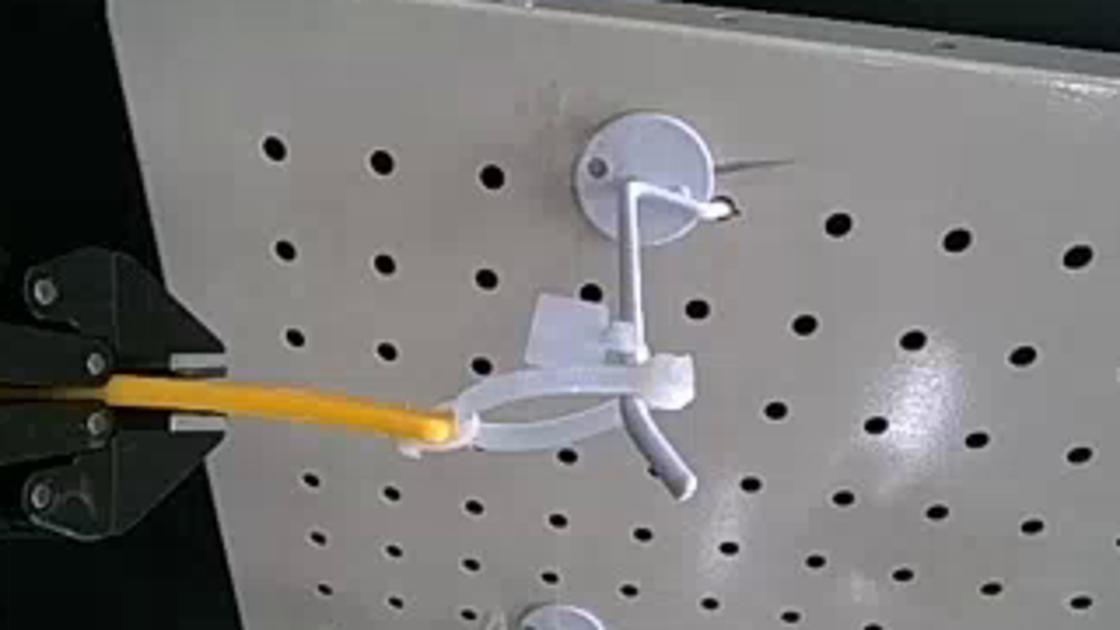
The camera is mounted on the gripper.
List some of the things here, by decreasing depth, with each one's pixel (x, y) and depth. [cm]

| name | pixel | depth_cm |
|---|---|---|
| silver metal part | [652, 148] | 17.9 |
| white metal hook | [656, 449] | 11.0 |

